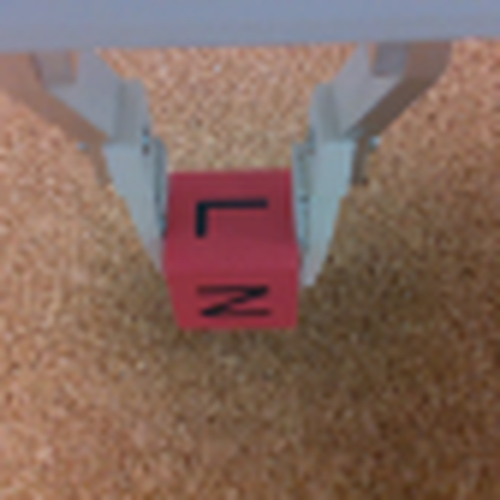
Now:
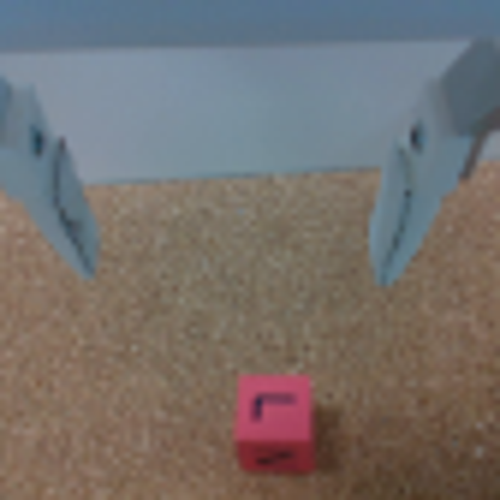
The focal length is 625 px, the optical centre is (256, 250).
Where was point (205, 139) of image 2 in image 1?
out of view
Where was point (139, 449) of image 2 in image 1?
[42, 321]
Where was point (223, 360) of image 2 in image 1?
hidden
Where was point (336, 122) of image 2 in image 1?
out of view
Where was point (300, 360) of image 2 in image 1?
hidden
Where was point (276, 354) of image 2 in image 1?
hidden
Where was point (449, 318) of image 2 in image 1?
out of view
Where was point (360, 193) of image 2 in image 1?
out of view
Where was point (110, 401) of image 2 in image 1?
[8, 252]
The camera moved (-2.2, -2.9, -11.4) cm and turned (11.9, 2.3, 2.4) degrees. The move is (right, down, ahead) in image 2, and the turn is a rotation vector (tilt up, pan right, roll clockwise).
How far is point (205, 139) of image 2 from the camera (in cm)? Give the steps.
In image 1: out of view, so can't triangulate
Depth by eye ≈ 44.9 cm
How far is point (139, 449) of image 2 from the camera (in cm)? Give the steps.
In image 1: (42, 321)
Lens distortion: small
With the camera's turn undone = (42, 321) rotated by (-11.9, -2.3, -2.4) degrees = (8, 470)
Disparity in x = 8 - 139 = -131 px
Pixels from centre = 8 - 256 = -248 px
Depth = (focal length × move right - pixels from centre × move ahead) / disparity = (625 × (-2.2) - (-248) × (-11.4)) / (-131) = (-1375 - 2827.2) / (-131) = -4202.2 / (-131) = 32.1 cm
